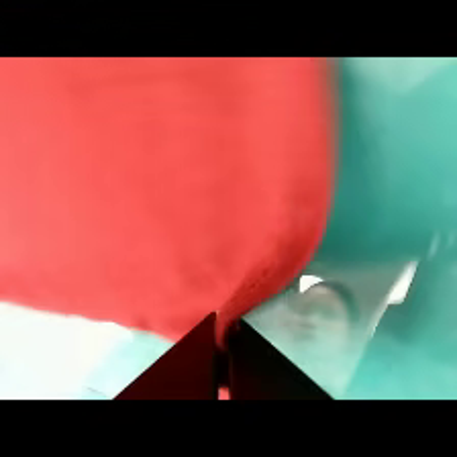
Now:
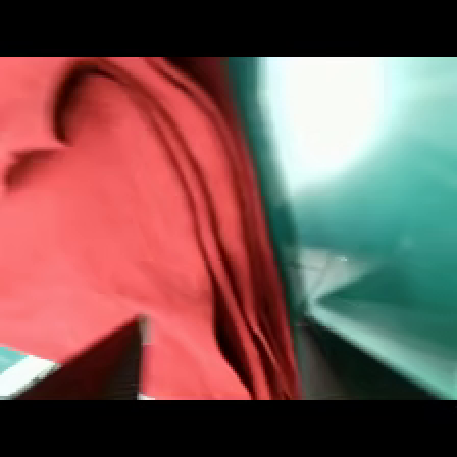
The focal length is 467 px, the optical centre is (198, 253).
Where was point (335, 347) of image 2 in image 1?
on the gripper
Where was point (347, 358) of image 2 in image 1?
on the gripper
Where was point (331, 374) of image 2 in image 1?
on the gripper
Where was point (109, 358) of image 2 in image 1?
on the gripper
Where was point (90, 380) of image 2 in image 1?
on the gripper
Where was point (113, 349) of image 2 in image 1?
on the gripper
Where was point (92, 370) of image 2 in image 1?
on the gripper
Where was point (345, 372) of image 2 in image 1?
on the gripper
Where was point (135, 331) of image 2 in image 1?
on the gripper
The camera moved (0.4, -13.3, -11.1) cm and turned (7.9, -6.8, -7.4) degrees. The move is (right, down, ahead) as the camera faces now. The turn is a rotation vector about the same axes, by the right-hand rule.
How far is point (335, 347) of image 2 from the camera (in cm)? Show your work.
Match in image 1: it moves with the camera, so can't triangulate
Depth by eye ≈ 13.2 cm
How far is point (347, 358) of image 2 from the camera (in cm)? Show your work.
Match in image 1: it moves with the camera, so can't triangulate
Depth by eye ≈ 12.4 cm
